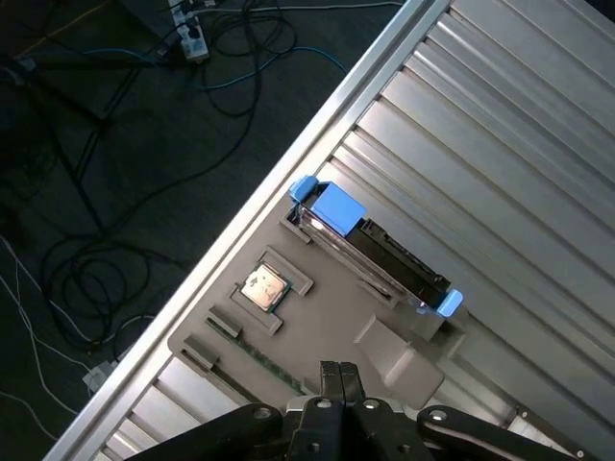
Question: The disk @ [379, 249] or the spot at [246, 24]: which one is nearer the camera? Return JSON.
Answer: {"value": "disk @ [379, 249]"}

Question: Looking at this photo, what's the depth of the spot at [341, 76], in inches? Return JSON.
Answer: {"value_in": 46.5}

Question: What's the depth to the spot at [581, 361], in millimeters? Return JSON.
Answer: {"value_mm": 375}

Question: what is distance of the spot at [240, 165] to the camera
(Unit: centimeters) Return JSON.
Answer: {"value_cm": 117.1}

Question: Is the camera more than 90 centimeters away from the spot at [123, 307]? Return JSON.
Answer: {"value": true}

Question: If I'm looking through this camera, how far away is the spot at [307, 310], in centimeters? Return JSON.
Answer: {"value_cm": 36.3}

